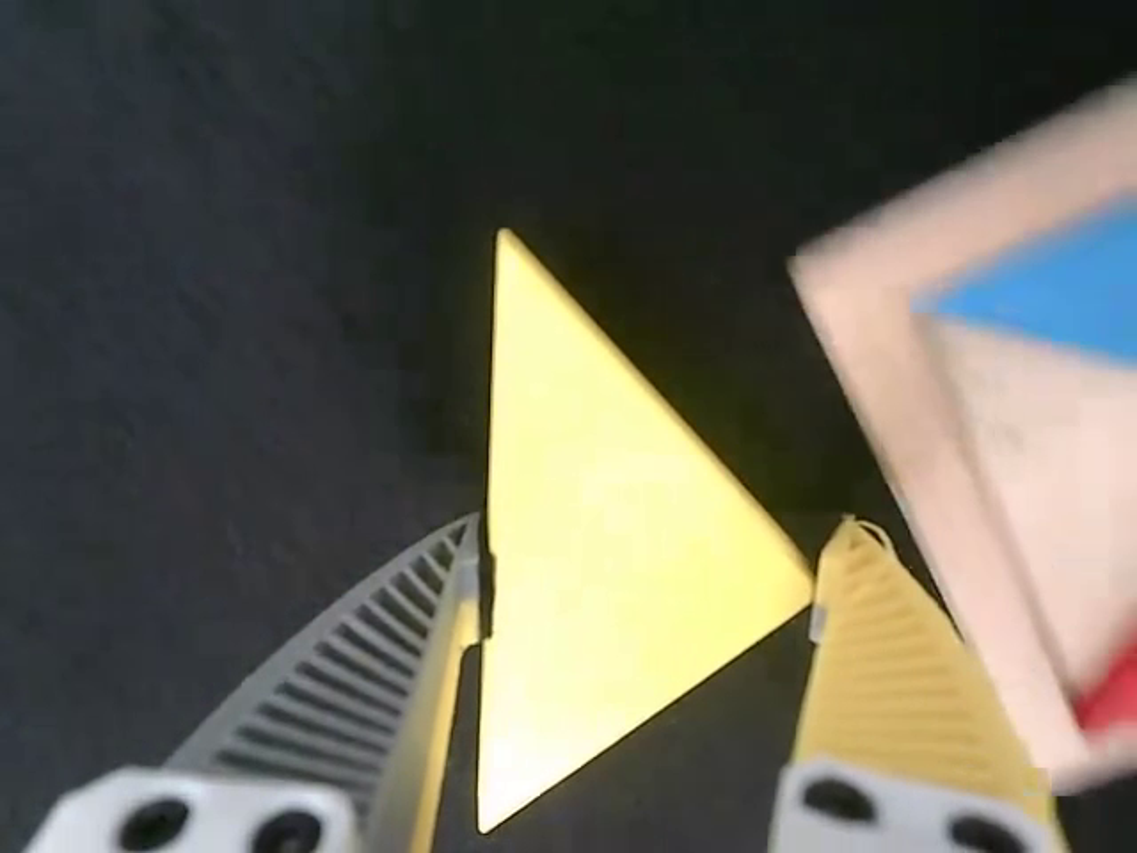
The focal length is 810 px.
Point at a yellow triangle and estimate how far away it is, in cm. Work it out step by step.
Position in the image: (645, 569)
Edge pixels: (489, 531), (789, 542)
Apparent size = √((789 - 489)² + (542 - 531)²) = 300 px
Real size ≈ 4.2 cm
Distance from the camera = focal length · real size / apparent size = 810 · 4.2 / 300 = 11.3 cm
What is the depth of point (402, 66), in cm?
9.1
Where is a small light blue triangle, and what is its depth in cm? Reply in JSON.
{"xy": [1063, 288], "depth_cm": 10.4}
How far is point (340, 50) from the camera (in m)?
0.090
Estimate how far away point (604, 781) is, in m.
0.154
